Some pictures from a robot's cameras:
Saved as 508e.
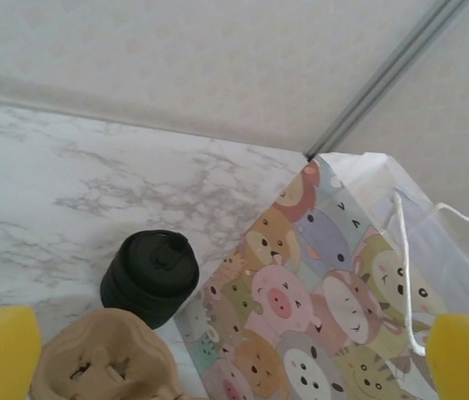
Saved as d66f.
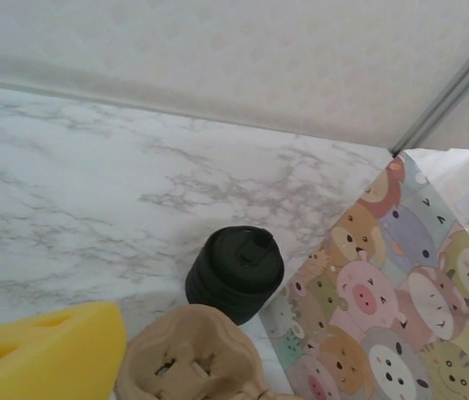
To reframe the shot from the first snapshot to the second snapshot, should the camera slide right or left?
left

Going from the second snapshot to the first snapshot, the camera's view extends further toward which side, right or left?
right

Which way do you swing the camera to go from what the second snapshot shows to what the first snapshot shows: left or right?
right

